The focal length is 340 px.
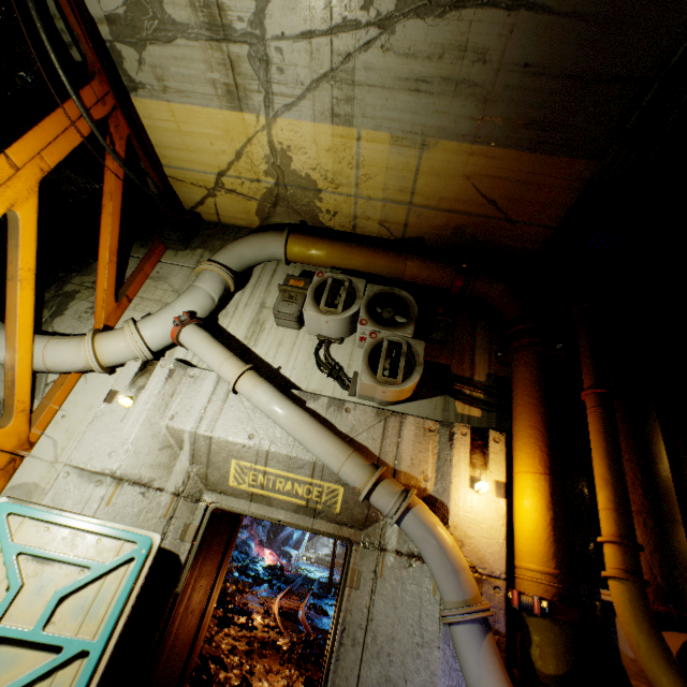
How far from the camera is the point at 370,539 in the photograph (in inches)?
167

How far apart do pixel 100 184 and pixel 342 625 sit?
676 cm

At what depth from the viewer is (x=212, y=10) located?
3.88 m

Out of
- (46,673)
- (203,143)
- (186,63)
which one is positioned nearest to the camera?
(46,673)

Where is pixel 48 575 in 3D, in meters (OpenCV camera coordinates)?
(-2.79, 2.20, 3.26)

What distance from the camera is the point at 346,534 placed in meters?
4.33

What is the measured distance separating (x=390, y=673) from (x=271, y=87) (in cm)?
679

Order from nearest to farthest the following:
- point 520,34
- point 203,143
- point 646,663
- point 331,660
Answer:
point 646,663 < point 520,34 < point 331,660 < point 203,143

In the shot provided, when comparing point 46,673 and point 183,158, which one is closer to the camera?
point 46,673

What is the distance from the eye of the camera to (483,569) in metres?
3.59

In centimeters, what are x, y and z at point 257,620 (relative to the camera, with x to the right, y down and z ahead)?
(-227, 728, 901)

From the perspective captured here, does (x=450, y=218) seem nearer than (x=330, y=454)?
No

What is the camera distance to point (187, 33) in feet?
13.5

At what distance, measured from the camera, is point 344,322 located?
5070 mm

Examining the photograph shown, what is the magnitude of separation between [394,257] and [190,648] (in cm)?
653

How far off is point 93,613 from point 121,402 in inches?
84.3

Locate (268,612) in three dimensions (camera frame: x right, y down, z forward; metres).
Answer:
(-2.16, 7.79, 9.95)

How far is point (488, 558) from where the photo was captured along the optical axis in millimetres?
3643

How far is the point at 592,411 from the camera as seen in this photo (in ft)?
12.2

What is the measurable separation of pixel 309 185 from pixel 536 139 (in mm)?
3195

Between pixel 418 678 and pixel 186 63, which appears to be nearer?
pixel 418 678

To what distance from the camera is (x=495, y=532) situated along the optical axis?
3764 mm

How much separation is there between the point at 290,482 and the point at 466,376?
116 inches
